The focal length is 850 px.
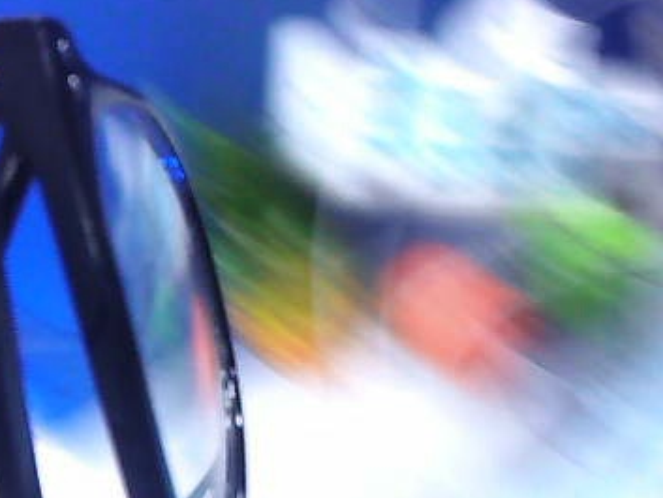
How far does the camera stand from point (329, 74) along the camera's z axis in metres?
0.539

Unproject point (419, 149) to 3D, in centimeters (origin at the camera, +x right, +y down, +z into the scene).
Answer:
(5.7, -6.4, 55.7)

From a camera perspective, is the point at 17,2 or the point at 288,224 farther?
the point at 288,224

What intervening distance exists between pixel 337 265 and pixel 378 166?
2.81 inches

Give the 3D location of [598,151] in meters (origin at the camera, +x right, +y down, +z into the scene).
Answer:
(0.176, -0.064, 0.578)

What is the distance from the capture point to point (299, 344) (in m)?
0.590

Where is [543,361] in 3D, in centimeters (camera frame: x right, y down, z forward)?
(13.1, 6.9, 52.4)

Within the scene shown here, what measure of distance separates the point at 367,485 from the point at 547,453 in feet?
0.351

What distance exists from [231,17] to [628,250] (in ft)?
0.927

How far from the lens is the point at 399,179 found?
22.09 inches

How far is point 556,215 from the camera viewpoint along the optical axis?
1.785ft

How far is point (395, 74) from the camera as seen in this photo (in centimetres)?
54.7

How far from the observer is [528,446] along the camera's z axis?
0.485 metres

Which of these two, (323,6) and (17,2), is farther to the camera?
(323,6)

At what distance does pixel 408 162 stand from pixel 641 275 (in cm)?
16.0

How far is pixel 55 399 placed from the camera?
625 mm

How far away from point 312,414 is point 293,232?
123mm

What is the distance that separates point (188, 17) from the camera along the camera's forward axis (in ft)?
1.736

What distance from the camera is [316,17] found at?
55.9 cm

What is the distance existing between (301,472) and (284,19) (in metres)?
0.286
